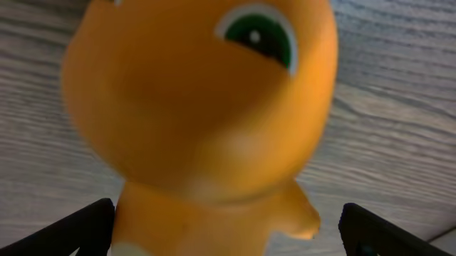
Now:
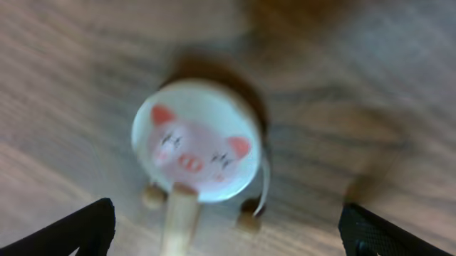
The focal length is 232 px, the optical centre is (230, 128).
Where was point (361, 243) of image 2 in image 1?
on the gripper
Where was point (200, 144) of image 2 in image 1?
out of view
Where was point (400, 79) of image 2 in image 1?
out of view
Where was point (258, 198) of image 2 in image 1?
out of view
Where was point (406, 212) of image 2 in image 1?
out of view
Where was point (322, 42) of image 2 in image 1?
out of view
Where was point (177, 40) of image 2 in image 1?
out of view
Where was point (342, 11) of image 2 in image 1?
out of view
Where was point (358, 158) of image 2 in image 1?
out of view
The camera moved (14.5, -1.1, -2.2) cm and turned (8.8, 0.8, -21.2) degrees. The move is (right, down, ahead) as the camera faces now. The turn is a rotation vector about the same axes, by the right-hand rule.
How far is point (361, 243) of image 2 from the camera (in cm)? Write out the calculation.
Same point in image 1: it moves with the camera, so can't triangulate
Depth by eye ~ 8.2 cm
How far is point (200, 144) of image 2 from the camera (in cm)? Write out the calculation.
Same point in image 1: out of view, so can't triangulate
Depth by eye ~ 8.7 cm
